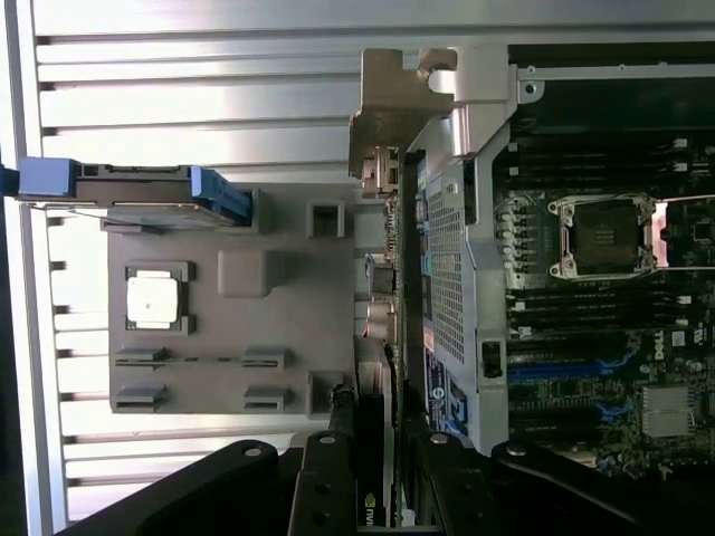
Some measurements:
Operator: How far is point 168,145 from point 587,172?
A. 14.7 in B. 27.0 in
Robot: A
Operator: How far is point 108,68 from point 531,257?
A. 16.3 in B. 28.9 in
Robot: A
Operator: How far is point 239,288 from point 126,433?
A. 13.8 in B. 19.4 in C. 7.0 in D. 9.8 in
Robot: D
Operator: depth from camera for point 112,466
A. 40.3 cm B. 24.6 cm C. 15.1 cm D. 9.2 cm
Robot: A
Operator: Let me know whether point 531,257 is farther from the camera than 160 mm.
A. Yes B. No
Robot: A
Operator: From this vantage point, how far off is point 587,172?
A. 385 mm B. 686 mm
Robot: A
